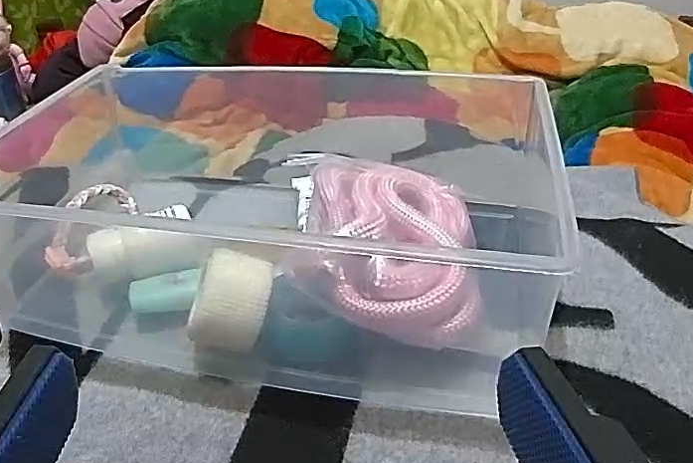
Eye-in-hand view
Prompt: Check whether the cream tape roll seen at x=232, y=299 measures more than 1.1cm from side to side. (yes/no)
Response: yes

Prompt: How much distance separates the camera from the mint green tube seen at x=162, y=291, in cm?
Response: roughly 21.3cm

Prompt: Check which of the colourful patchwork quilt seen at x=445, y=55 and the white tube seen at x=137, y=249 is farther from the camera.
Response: the colourful patchwork quilt

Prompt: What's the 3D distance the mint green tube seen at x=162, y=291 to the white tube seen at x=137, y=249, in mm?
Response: roughly 19mm

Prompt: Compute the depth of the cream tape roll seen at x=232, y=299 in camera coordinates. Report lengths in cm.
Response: roughly 20.3cm

